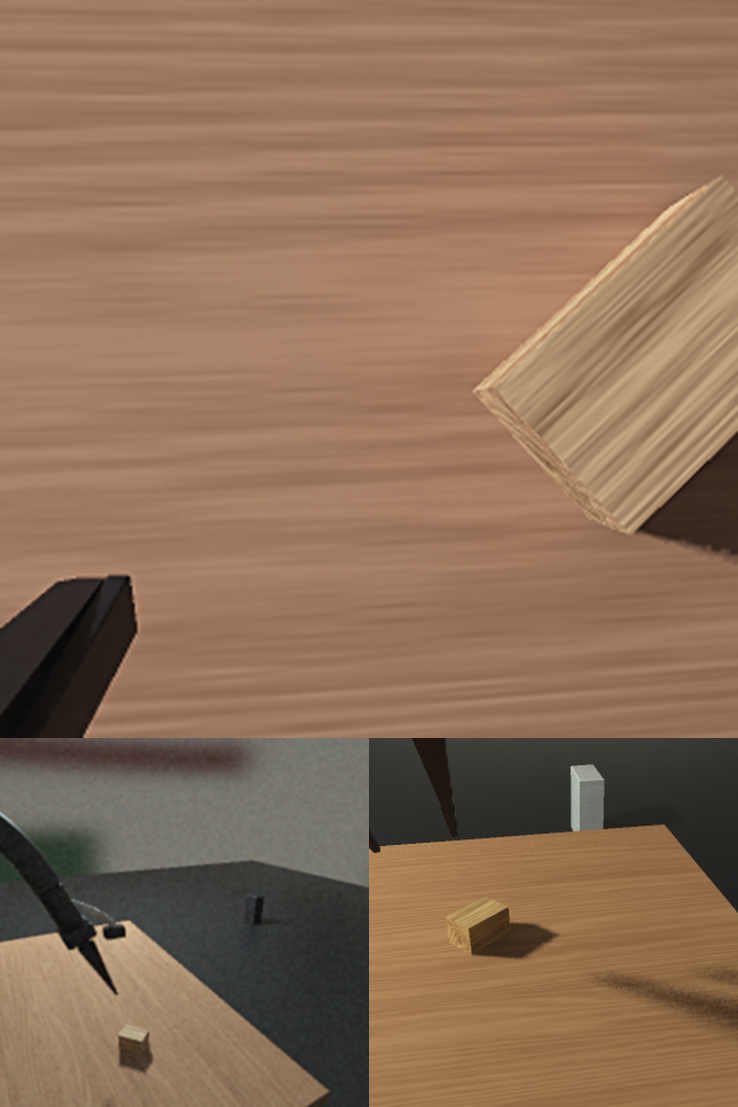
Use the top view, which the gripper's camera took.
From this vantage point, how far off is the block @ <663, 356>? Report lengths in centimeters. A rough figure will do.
The camera is 20 cm from the block @ <663, 356>.
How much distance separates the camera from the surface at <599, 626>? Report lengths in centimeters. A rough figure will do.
I'd say 22 cm.
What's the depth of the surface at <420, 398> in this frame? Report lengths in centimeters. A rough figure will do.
22 cm or so.
